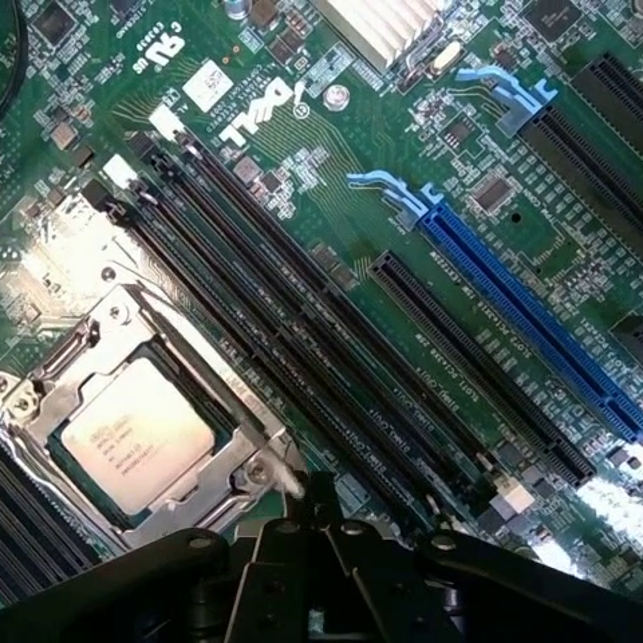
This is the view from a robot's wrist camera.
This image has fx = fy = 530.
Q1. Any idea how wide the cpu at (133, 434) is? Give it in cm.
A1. 4.1 cm

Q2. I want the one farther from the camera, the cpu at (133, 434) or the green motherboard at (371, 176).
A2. the cpu

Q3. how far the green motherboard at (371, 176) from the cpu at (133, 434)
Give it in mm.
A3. 108 mm

